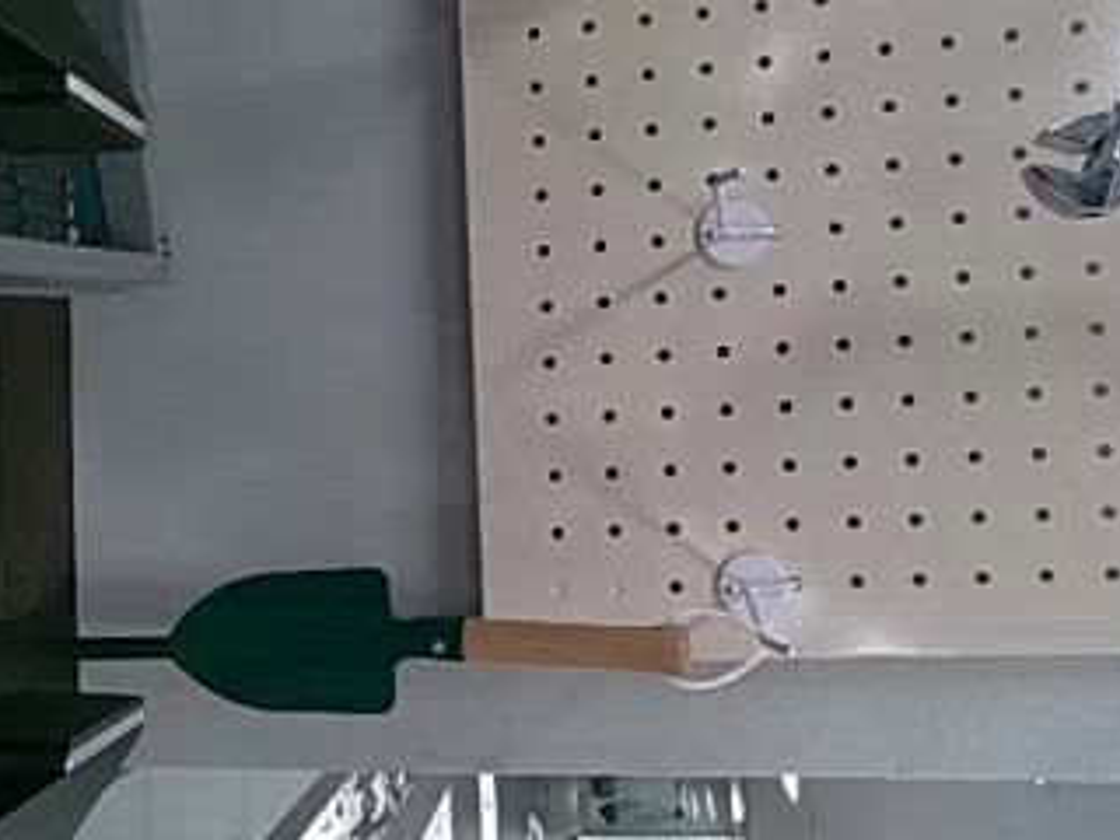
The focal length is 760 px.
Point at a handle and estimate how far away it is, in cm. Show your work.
Location: (498, 642)
Edges: (463, 643), (690, 651)
Size in the image = sqrt((690 - 463)**2 + (651 - 643)**2) = 227 px
True size ~ 8.8 cm
Depth = focal length * true size / size in the image = 760 * 8.8 / 227 = 29.5 cm
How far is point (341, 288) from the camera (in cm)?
43.8
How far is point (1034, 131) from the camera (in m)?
0.360
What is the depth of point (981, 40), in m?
0.364
